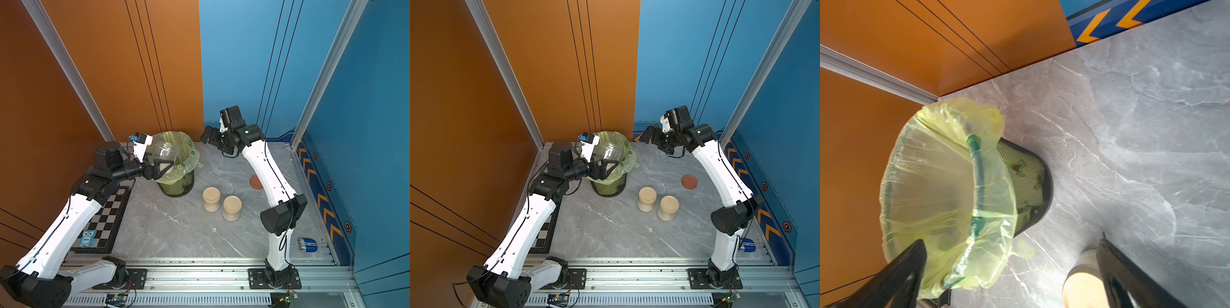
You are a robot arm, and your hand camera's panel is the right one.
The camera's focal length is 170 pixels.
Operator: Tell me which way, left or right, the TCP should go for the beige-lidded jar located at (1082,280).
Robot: Relative to the gripper, the beige-lidded jar located at (1082,280) is on the right.
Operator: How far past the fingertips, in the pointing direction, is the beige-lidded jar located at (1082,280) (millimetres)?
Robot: The remaining forward travel before the fingers are even with the beige-lidded jar located at (1082,280) is 86 mm.
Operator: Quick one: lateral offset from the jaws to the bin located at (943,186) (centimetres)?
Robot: Centering the tool tip on the bin located at (943,186) calls for a sideways translation of 14.6 cm to the left.
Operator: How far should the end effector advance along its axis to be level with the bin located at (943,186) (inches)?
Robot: The remaining forward travel before the fingers are even with the bin located at (943,186) is 9.1 in.
